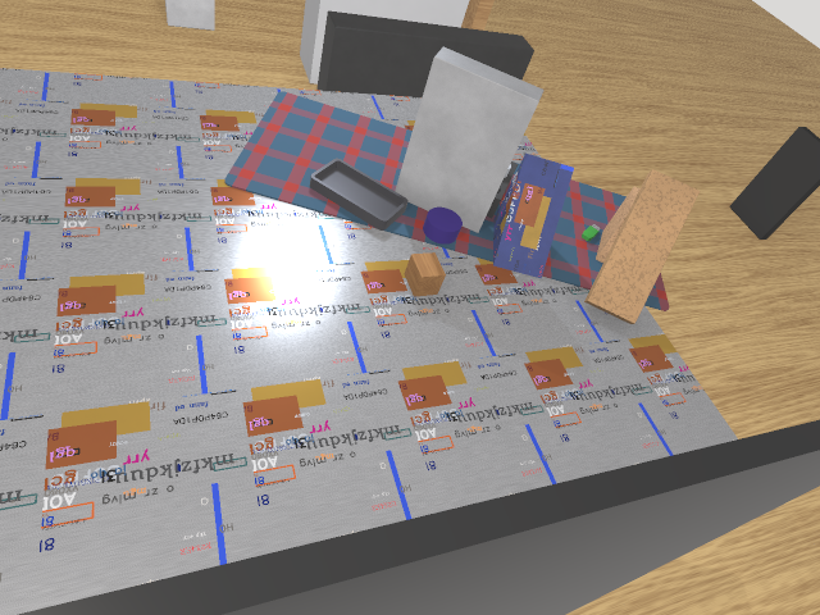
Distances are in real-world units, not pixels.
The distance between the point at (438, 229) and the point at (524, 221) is 11.4 cm.
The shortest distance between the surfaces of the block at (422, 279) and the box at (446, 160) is 11.1 cm.
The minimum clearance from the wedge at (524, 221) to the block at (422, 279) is 9.6 cm.
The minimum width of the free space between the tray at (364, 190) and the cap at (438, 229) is 3.2 cm.
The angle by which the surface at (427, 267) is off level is 0°.
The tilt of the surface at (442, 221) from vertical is 90°.
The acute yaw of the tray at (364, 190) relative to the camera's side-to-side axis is 31°.
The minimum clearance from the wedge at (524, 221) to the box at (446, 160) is 1.5 cm.
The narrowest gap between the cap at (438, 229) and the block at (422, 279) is 5.7 cm.
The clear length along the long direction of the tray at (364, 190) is 11.3 cm.
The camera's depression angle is 47°.
